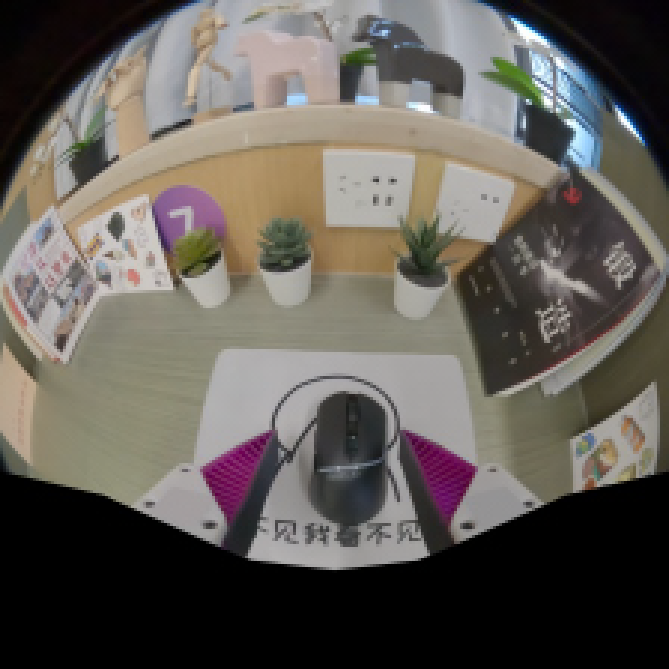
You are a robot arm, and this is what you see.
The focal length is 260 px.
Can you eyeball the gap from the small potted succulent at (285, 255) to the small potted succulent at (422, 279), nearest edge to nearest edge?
0.087m
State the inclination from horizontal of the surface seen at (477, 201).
88 degrees
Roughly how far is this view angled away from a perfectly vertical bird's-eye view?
35 degrees
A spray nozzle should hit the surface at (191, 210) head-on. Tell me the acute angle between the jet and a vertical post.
87 degrees
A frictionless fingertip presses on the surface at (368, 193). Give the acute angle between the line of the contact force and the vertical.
88 degrees
